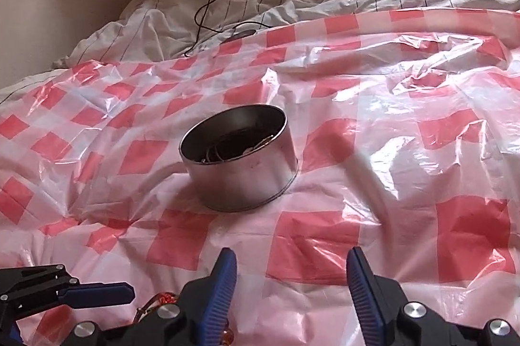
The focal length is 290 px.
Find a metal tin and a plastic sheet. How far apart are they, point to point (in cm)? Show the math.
Metal tin: pixel (233, 141), depth ≈ 28.4 cm
Plastic sheet: pixel (497, 175), depth ≈ 16.6 cm
Gap in the image plane ≈ 20.3 cm
Depth gap = 28.4 − 16.6 = 11.8 cm
Distance = √(gap in the image plane² + depth gap²) = √(20.3² + 11.8²) = 23.5 cm
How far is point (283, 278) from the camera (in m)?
0.18
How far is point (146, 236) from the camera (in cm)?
23.6
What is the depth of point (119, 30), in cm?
56.5
